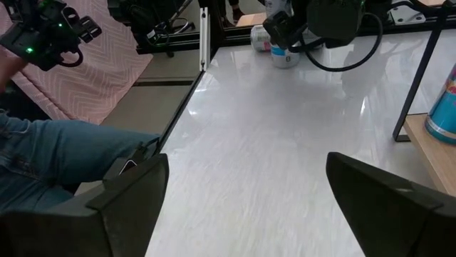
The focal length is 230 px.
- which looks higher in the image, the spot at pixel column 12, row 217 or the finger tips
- The finger tips.
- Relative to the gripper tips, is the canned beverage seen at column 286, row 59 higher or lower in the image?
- Higher.
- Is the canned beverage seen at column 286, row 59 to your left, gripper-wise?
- No.
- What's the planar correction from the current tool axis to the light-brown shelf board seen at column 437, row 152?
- 21.8 centimetres right and 5.5 centimetres down.
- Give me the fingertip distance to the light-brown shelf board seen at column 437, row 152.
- 25.9 centimetres.
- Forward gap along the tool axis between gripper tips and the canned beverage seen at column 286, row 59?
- 40.4 centimetres.
